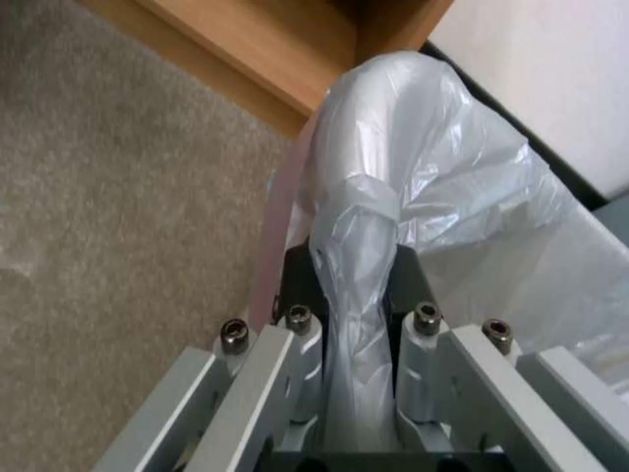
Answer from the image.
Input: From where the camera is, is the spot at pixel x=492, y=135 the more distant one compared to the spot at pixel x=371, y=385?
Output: Yes.
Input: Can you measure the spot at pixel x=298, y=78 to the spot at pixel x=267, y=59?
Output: Close to 1.7 inches.
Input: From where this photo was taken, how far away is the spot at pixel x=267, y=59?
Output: Depth: 16.4 inches.
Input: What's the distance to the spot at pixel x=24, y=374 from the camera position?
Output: Estimated at 10.9 inches.
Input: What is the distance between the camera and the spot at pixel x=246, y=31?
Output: That's 16.2 inches.
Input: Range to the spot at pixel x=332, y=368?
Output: Around 3.9 inches.
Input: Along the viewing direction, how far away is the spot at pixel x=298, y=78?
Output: I'd estimate 16.9 inches.
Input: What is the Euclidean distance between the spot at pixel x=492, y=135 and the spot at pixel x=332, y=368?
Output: About 4.1 inches.
